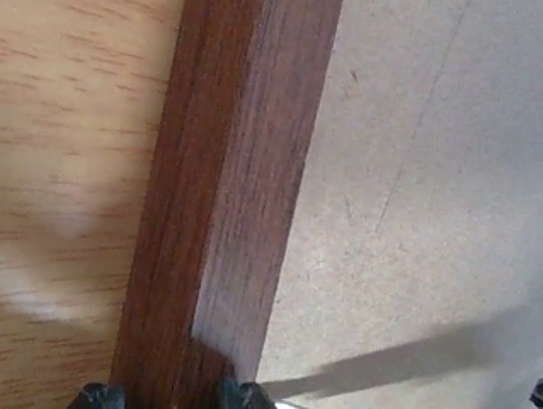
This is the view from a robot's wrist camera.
depth from camera for the spot at (303, 232)
In centimetres, please. Roughly is fine. 11 cm.
is the spot at (99, 283) closer than 5 cm to the camera No.
Tell me: the spot at (261, 367) or the spot at (75, 242), which is nearer the camera? The spot at (75, 242).
Check whether the distance from the camera to the spot at (147, 101) exceeds 20 cm. No.
